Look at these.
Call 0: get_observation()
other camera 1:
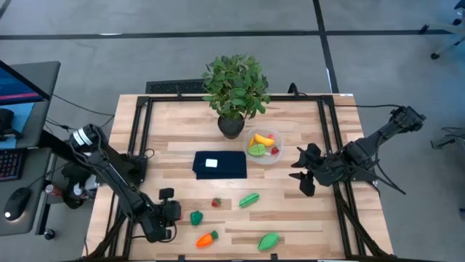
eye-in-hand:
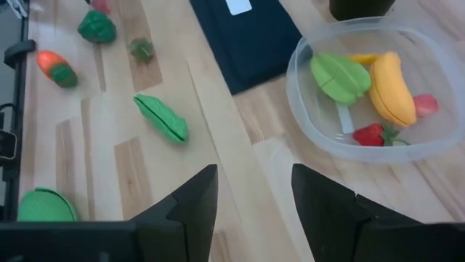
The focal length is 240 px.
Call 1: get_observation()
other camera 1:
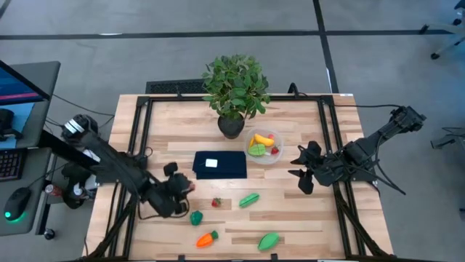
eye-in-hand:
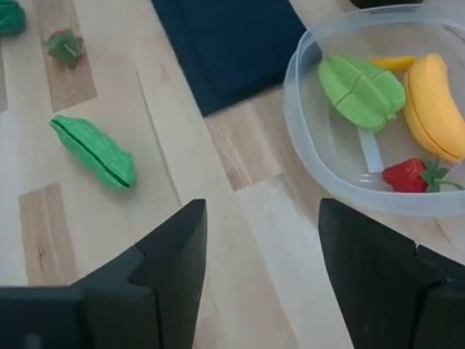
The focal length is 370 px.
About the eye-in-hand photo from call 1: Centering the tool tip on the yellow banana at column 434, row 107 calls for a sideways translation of 145 mm right.
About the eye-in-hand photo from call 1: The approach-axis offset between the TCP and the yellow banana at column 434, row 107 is 175 mm.
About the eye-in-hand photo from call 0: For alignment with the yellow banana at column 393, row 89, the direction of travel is right.
